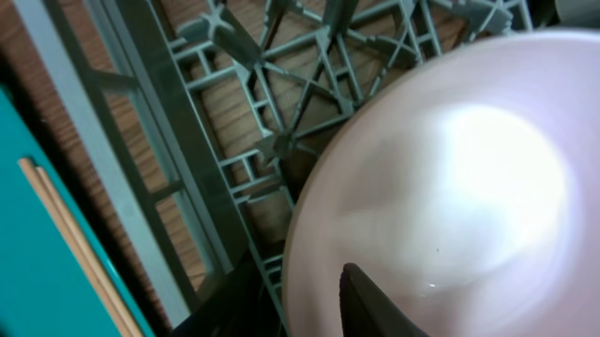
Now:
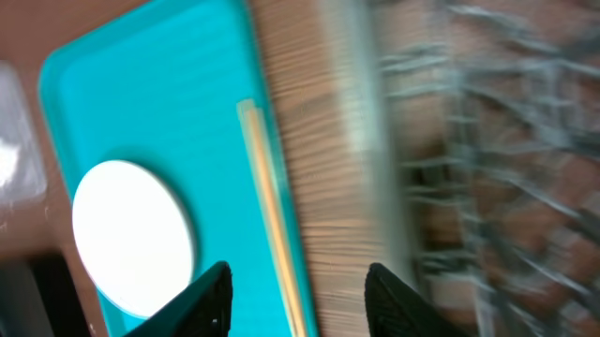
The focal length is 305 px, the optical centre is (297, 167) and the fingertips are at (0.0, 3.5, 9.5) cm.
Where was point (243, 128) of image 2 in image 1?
[34, 188]
